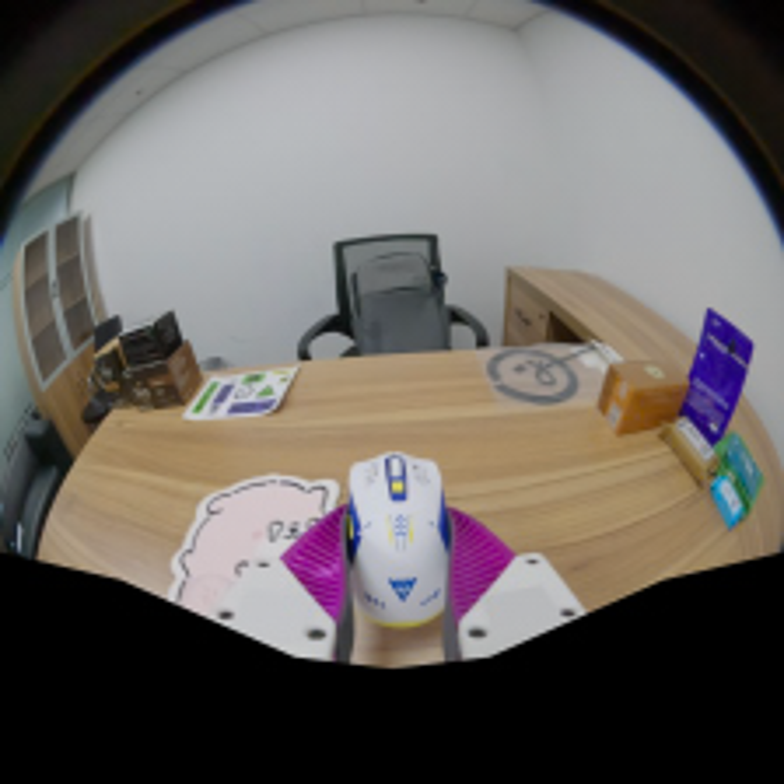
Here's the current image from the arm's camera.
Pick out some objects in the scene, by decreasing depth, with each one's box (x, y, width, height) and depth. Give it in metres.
- black office chair: [298, 234, 192, 126]; 1.137 m
- white printed paper: [182, 368, 116, 52]; 0.494 m
- brown box: [122, 340, 81, 70]; 0.455 m
- pink cartoon mouse pad: [168, 476, 172, 140]; 0.284 m

